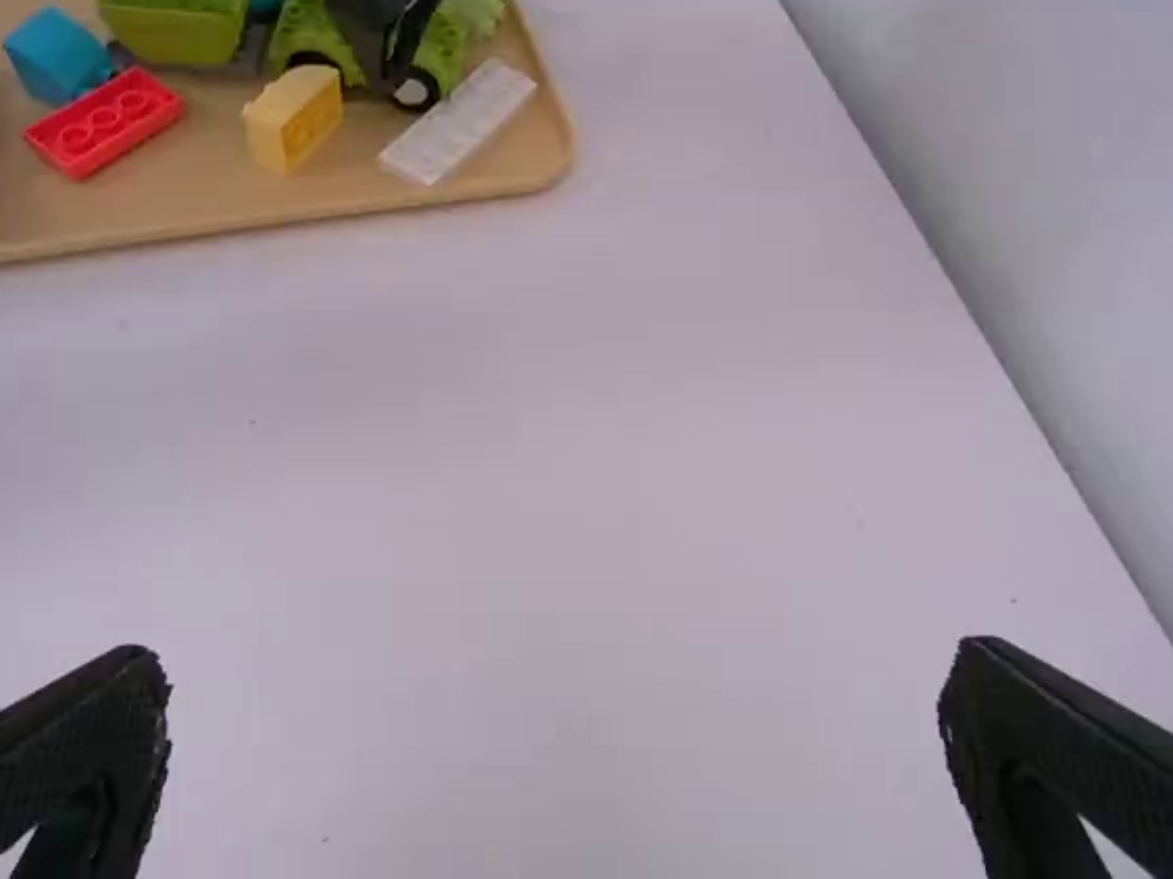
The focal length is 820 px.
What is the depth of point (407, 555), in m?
0.31
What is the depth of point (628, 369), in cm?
36.7
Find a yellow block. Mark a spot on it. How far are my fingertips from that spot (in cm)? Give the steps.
Where the fingertips would meet: at (560, 688), depth ≈ 9.5 cm
Yellow block: at (294, 113), depth ≈ 37.3 cm
Ahead = object depth - fingertip depth = 37.3 - 9.5 = 27.8 cm
Right of the fingertips ≈ -12.0 cm
Down from the fingertips ≈ -16.1 cm
Total distance = √(ahead² + right² + down²) = √(27.8² + (-12.0)² + (-16.1)²) = 34.3 cm
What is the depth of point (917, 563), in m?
0.34
